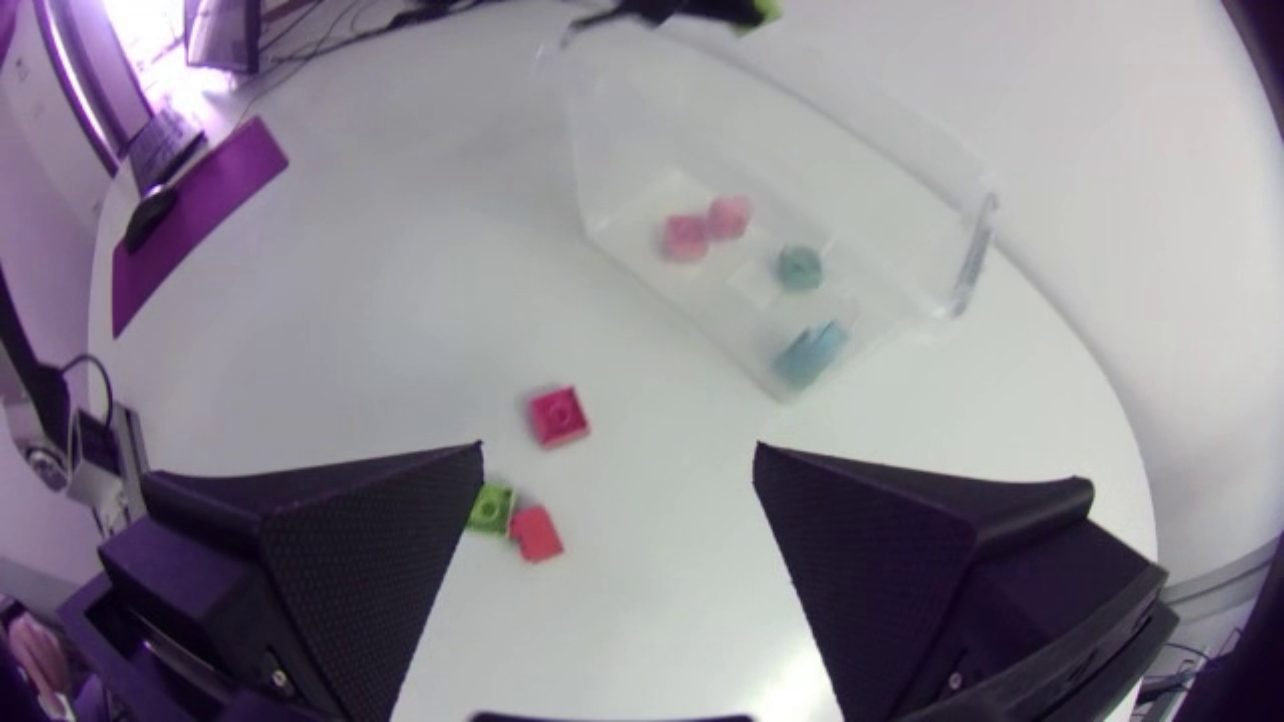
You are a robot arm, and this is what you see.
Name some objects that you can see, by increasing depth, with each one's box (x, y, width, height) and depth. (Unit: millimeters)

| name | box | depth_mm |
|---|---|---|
| pink cube | [706, 195, 46, 46] | 227 |
| pink cube | [510, 505, 54, 59] | 246 |
| blue block | [774, 321, 77, 68] | 255 |
| green cube | [467, 483, 49, 52] | 263 |
| pink cube | [664, 215, 44, 46] | 274 |
| red cube | [530, 387, 60, 62] | 297 |
| clear plastic bin | [542, 24, 455, 375] | 326 |

